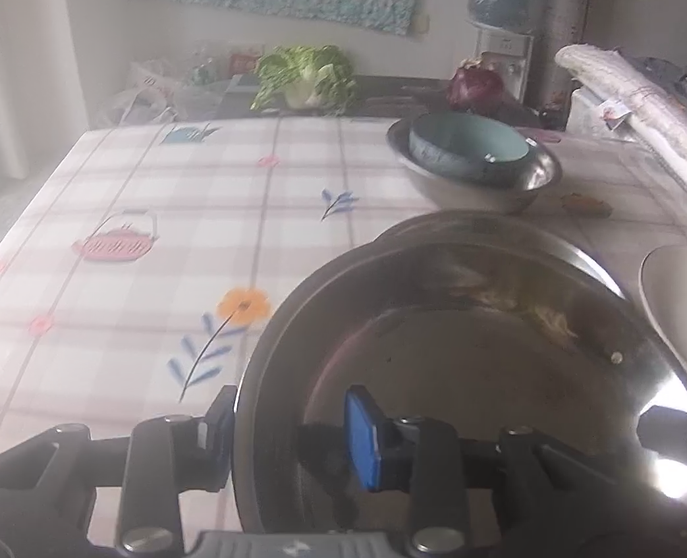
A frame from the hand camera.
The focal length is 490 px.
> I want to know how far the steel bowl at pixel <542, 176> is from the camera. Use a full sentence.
The estimated depth of the steel bowl at pixel <542, 176> from the camera is 16.9 inches.
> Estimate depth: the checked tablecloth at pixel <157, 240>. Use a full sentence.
The checked tablecloth at pixel <157, 240> has a depth from the camera of 15.0 inches.
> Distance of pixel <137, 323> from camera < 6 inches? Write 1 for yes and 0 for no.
0
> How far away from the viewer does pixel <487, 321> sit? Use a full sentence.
The camera is separated from pixel <487, 321> by 7.9 inches.
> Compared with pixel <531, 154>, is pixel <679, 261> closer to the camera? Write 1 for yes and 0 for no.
1
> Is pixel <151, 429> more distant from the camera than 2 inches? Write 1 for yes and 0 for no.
1
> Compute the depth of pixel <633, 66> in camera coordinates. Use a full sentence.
The estimated depth of pixel <633, 66> from the camera is 29.4 inches.
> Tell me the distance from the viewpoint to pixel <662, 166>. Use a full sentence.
From where the picture was taken, pixel <662, 166> is about 23.3 inches away.
